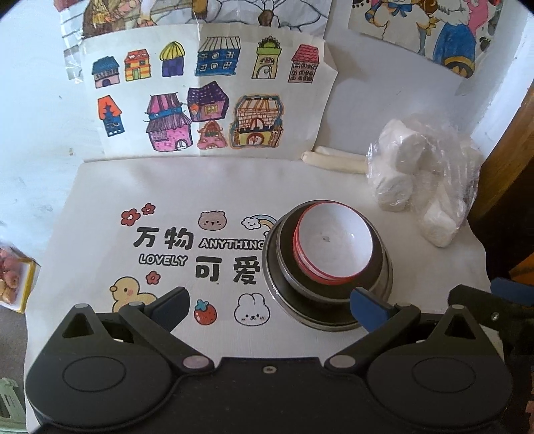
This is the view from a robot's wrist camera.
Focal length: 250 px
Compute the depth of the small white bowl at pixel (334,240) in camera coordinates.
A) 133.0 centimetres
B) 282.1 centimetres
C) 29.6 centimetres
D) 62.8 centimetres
C

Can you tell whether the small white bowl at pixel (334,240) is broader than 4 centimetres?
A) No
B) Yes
B

